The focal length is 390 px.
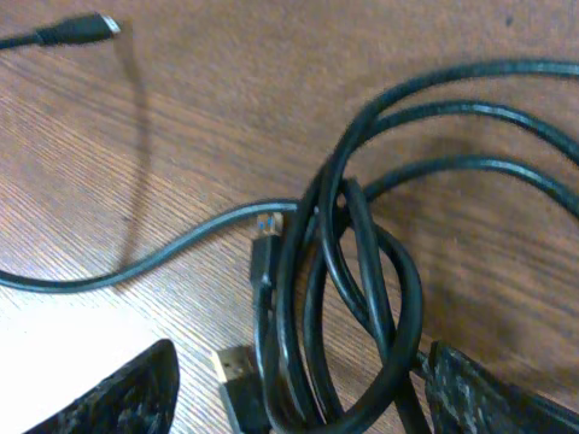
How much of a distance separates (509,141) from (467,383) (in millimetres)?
111

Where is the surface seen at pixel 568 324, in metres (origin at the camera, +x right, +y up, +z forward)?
(0.091, -0.035, 0.123)

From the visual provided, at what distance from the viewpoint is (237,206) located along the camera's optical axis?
174 millimetres

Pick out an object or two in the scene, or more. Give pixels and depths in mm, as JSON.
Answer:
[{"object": "flat silver plug", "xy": [238, 374], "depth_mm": 150}]

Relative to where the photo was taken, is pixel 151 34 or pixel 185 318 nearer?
pixel 185 318

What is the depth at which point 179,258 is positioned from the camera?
0.178 m

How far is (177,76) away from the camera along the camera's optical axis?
0.214m

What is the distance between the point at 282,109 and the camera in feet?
0.609

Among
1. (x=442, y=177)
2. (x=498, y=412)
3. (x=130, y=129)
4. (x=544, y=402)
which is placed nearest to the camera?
(x=498, y=412)

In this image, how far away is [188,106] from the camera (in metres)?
0.205

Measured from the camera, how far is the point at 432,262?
14.3 cm

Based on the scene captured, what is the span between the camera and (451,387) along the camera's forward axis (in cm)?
7.7

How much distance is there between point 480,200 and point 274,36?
0.131m

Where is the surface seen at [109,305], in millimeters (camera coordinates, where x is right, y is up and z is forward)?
(-83, -41, 182)

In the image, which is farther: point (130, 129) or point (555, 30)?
point (130, 129)

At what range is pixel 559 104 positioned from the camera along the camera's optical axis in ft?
0.478

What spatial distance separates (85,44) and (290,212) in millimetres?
181
